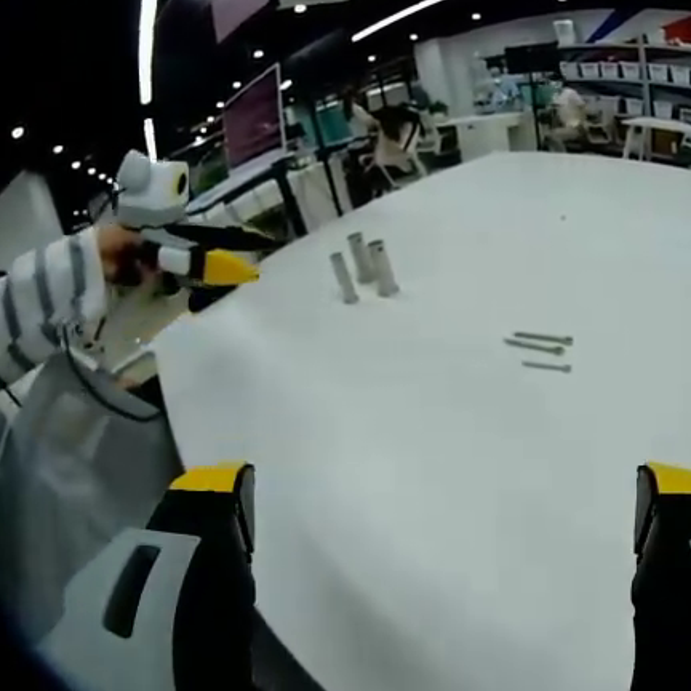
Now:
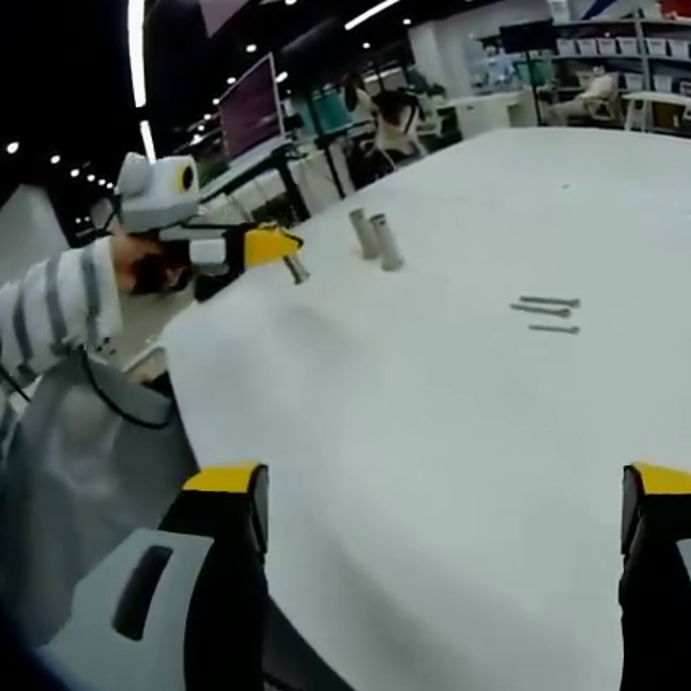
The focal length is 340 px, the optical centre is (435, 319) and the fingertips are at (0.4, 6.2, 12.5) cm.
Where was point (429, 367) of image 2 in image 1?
[421, 399]
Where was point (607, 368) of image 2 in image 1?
[597, 406]
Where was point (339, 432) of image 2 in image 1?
[331, 454]
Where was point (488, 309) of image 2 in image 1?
[482, 342]
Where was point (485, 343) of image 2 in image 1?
[478, 377]
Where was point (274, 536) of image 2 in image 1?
[260, 537]
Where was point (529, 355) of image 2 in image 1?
[522, 391]
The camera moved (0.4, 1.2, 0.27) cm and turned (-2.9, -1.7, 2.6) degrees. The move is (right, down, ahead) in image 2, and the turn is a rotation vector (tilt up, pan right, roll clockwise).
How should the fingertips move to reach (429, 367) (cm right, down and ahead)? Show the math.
Same point in image 1: (421, 399)
Lens distortion: too large to triangulate
Depth by eye ≈ 25.6 cm
Right of the camera = (x - centre x) * depth / focal length = (429 - 435) * 25.6 / 340 = -0.5 cm
Down from the camera = (y - centre y) * depth / focal length = (367 - 319) * 25.6 / 340 = 3.6 cm
Offset = (right, down, depth) - fingertips = (-0.5, 3.6, 25.6) - (0.4, 6.2, 12.5) = (-0.9, -2.6, 13.1) cm
Is that point where the fingertips would close? no
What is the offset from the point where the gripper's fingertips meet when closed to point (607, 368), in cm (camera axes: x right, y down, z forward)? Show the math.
Same point in image 1: (597, 406)
Lens distortion: too large to triangulate
Depth by eye ≈ 21.1 cm
Right of the camera ≈ 11.8 cm
Down from the camera ≈ 3.4 cm
Offset = (right, down, depth) - fingertips = (11.8, 3.4, 21.1) - (0.4, 6.2, 12.5) = (11.4, -2.8, 8.6) cm
Is that point where the fingertips would close? no
